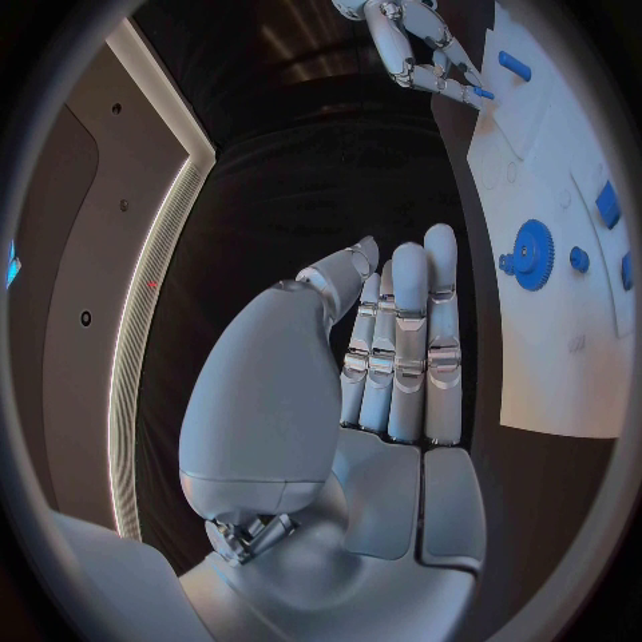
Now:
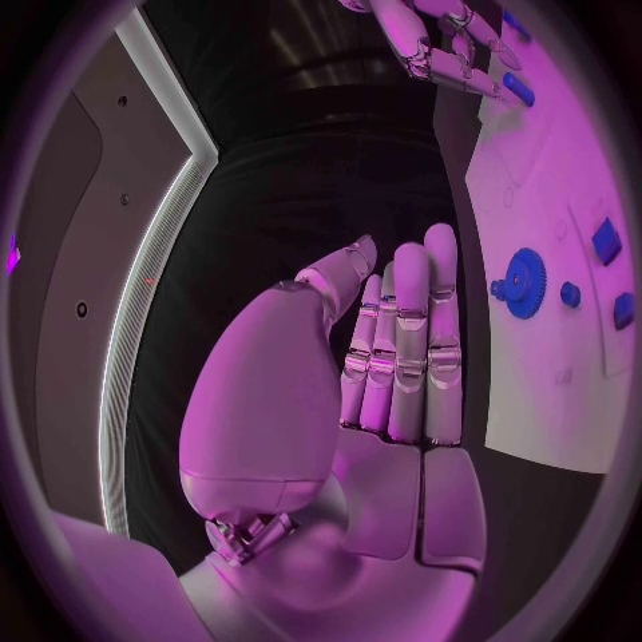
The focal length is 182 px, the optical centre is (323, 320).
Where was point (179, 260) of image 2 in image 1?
[181, 262]
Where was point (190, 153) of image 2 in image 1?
[187, 154]
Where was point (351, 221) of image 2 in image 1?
[352, 210]
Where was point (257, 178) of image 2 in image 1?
[256, 174]
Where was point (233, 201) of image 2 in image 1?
[232, 199]
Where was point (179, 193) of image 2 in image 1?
[178, 196]
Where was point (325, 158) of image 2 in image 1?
[323, 149]
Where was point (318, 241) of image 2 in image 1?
[321, 232]
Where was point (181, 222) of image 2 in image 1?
[181, 225]
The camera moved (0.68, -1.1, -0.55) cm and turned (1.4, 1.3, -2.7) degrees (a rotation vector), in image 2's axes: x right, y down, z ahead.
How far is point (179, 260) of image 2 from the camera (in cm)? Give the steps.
Match in image 1: (181, 262)
Lens distortion: too large to triangulate
Depth by eye ≈ 107.2 cm
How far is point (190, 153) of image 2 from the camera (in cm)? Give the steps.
Match in image 1: (187, 154)
Lens distortion: too large to triangulate
Depth by eye ≈ 114.5 cm
